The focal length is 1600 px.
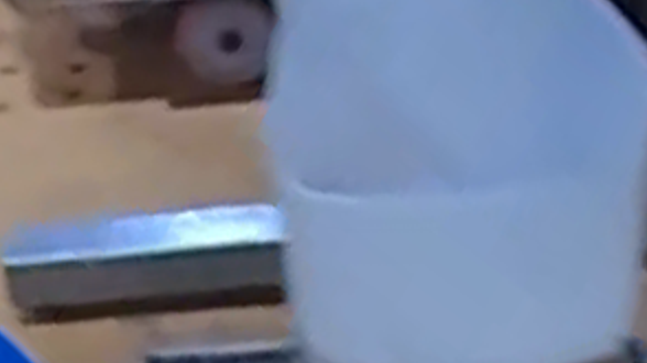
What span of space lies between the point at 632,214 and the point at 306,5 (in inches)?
12.18

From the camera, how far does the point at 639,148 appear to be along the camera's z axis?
1.096 meters

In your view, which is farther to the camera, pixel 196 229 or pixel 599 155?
pixel 196 229

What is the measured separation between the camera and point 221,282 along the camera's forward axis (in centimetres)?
193.2

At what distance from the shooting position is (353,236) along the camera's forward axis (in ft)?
3.597

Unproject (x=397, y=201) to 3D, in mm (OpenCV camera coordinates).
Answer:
(50, 13, 1097)

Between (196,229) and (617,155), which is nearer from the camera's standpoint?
(617,155)

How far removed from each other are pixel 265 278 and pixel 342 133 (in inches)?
29.82

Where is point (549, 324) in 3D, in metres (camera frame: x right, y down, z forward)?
(0.150, 0.095, 1.066)

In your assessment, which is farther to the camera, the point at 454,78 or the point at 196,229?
the point at 196,229

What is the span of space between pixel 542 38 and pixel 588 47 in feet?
0.121

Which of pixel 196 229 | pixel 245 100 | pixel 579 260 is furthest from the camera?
pixel 245 100

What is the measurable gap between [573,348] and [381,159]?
0.190 metres

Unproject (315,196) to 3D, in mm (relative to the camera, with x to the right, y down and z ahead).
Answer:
(-5, 10, 1095)

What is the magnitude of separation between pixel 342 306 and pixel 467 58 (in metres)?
0.207

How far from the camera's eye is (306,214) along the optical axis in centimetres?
111.4

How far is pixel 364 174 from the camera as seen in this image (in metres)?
1.119

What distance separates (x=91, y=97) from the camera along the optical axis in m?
2.645

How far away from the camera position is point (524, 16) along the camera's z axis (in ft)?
3.900

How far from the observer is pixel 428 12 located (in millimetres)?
1214

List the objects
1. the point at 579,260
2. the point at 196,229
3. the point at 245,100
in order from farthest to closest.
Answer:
1. the point at 245,100
2. the point at 196,229
3. the point at 579,260

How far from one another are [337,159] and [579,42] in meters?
0.193

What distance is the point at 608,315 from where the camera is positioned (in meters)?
1.069
